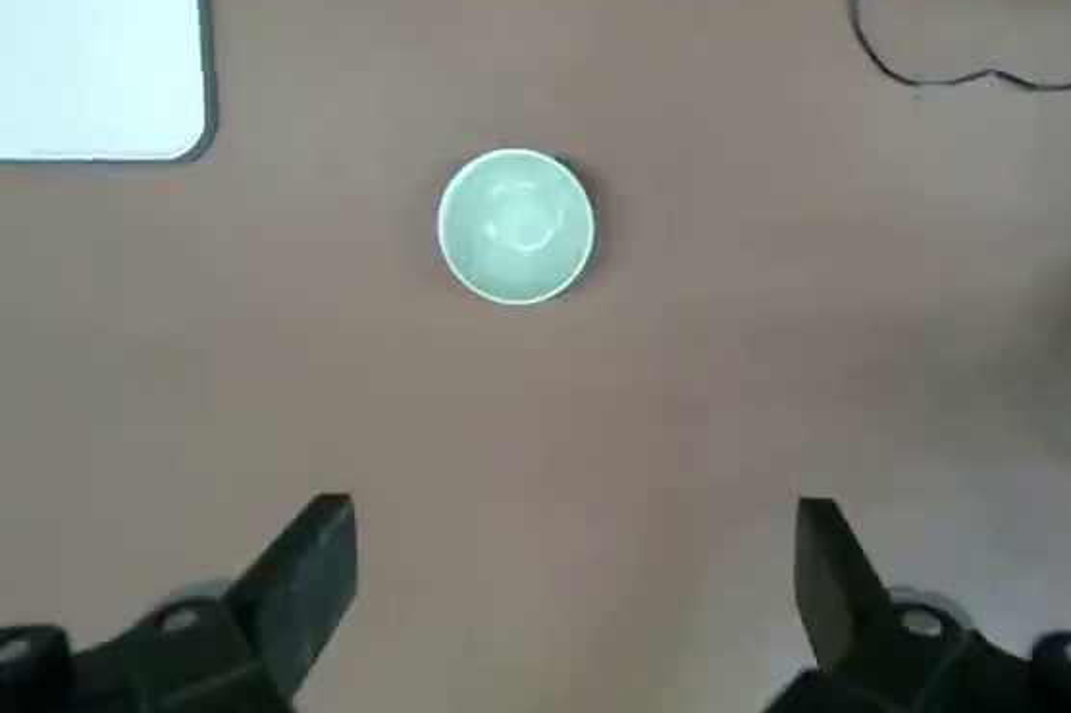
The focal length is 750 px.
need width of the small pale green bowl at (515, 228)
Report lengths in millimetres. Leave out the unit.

125

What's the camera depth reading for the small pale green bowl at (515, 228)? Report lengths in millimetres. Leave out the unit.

625

